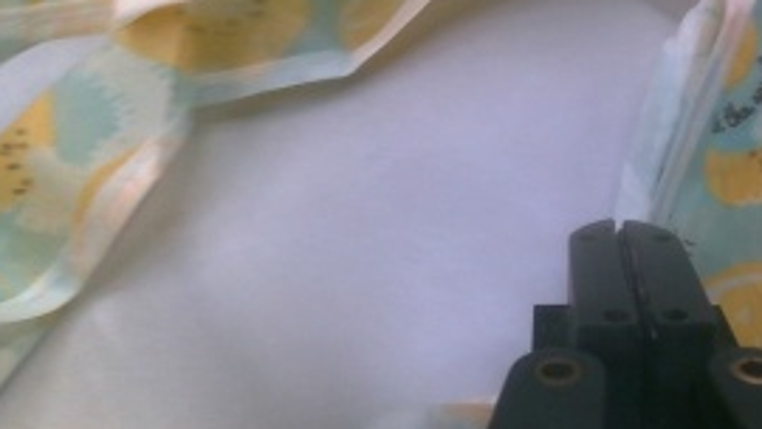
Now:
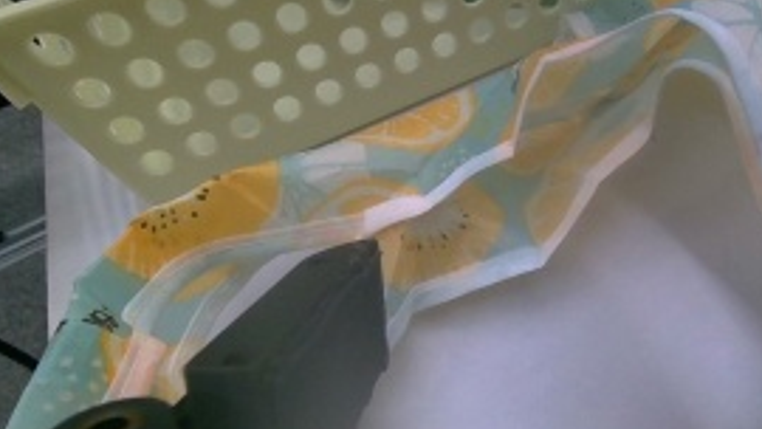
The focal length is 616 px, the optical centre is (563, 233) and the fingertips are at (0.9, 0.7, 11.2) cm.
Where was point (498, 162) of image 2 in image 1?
out of view
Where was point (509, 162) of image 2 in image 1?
out of view
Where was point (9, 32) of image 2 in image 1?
out of view
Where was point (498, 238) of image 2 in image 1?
[300, 35]
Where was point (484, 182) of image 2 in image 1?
out of view
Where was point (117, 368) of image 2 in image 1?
out of view
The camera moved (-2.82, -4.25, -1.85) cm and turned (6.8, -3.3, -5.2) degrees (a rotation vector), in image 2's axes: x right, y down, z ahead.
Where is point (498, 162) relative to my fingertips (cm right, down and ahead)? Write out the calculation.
Match in image 1: out of view, so can't triangulate
Depth ≈ 18.5 cm
Right of the camera = (x - centre x) * depth / focal length = (498 - 563) * 18.5 / 616 = -2.0 cm
Down from the camera = (y - centre y) * depth / focal length = (162 - 233) * 18.5 / 616 = -2.1 cm
From the fingertips = (right, down, depth) - fingertips = (-2.0, -2.1, 18.5) - (0.9, 0.7, 11.2) = (-2.9, -2.8, 7.3) cm
Between the fingers? no
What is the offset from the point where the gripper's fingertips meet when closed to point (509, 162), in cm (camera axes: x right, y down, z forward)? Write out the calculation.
Match in image 1: out of view, so can't triangulate
Depth ≈ 18.8 cm
Right of the camera = (x - centre x) * depth / focal length = (509 - 563) * 18.8 / 616 = -1.6 cm
Down from the camera = (y - centre y) * depth / focal length = (162 - 233) * 18.8 / 616 = -2.2 cm
From the fingertips = (right, down, depth) - fingertips = (-1.6, -2.2, 18.8) - (0.9, 0.7, 11.2) = (-2.5, -2.9, 7.6) cm
Between the fingers? no
